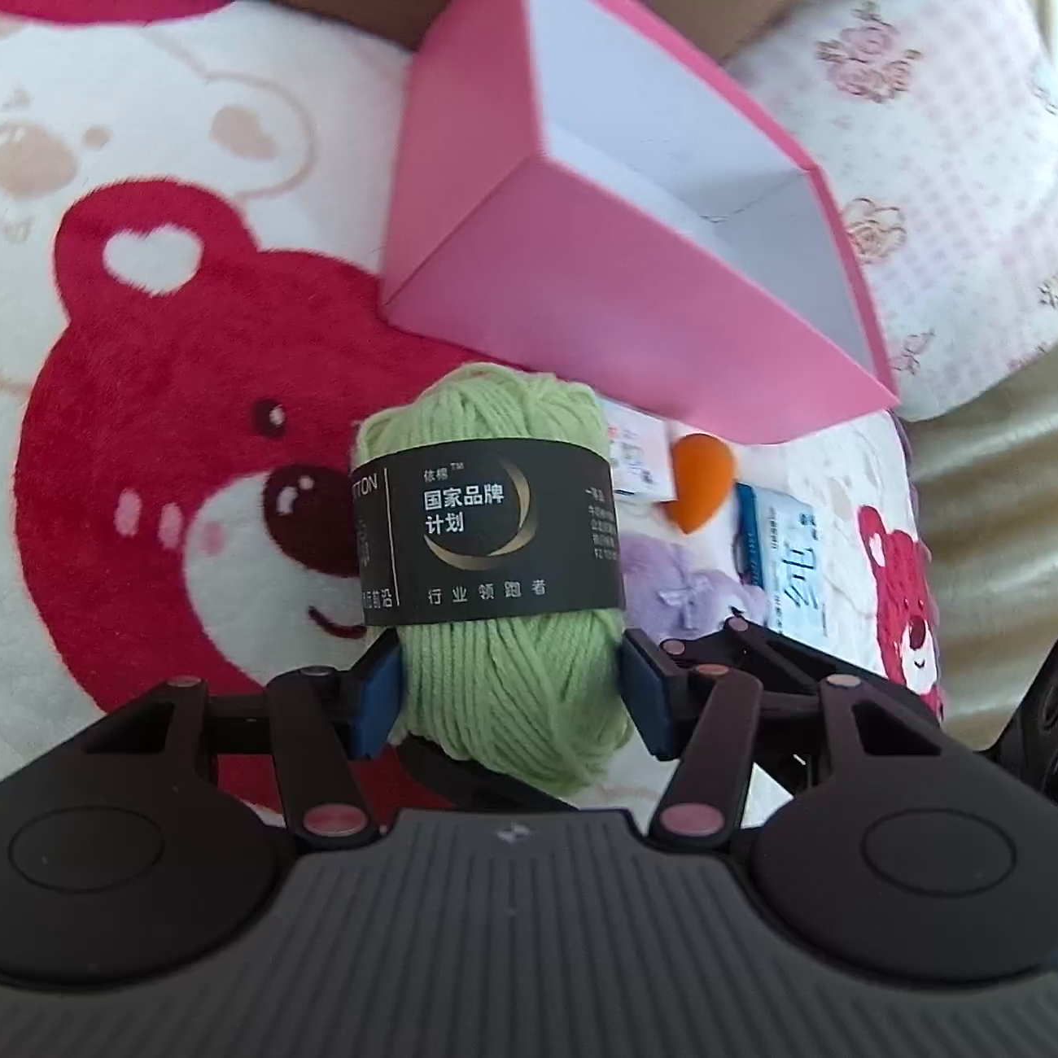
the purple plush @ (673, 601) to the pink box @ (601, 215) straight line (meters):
0.162
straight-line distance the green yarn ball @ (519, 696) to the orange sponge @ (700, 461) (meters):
0.210
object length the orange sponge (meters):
0.051
